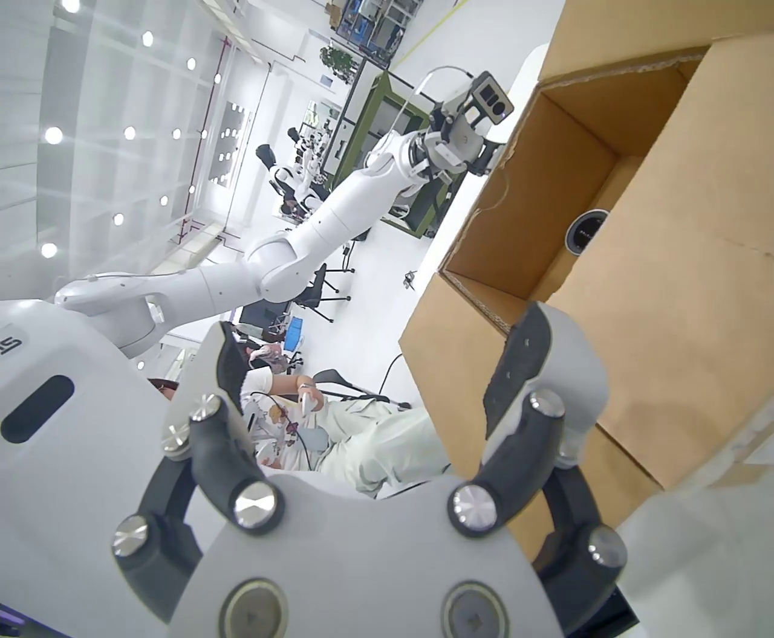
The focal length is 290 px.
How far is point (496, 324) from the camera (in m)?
0.271
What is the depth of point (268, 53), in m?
4.891
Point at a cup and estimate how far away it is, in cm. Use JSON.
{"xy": [585, 229], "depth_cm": 30.2}
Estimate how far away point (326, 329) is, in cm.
398.9
